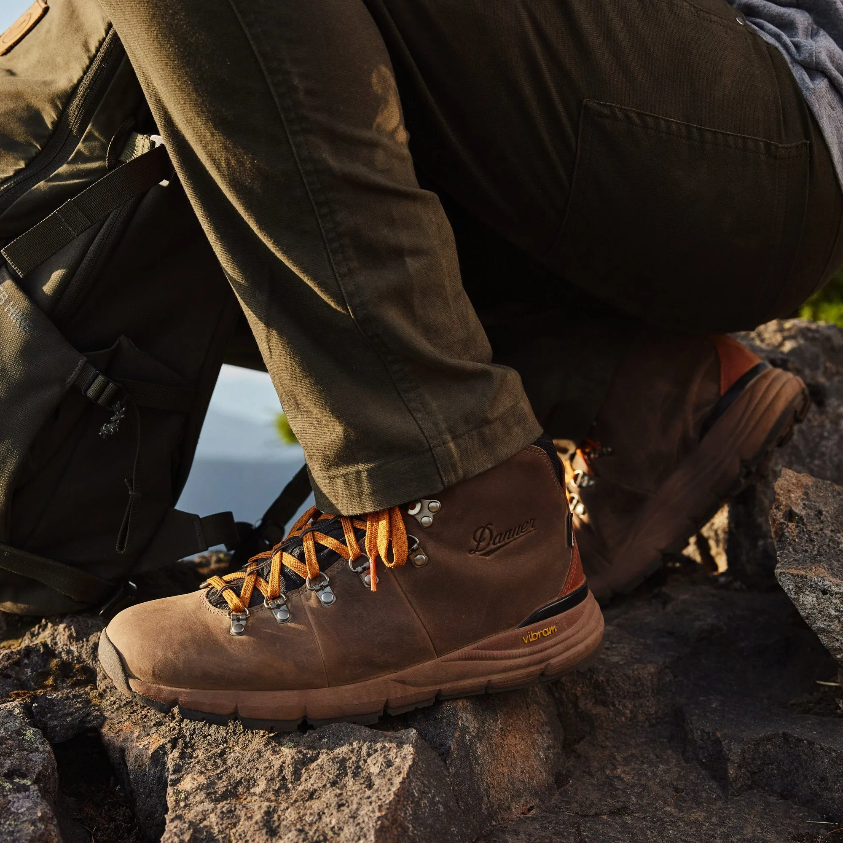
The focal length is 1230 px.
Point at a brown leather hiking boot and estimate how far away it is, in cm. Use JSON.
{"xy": [386, 629], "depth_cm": 72.8}
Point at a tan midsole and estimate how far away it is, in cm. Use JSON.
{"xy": [415, 681], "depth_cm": 73.1}
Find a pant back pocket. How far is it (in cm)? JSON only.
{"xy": [681, 219], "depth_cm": 79.6}
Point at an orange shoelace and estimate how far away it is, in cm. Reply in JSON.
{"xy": [309, 569], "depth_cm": 73.3}
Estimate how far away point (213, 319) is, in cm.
84.4
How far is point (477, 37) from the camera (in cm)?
72.2
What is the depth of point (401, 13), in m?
0.708
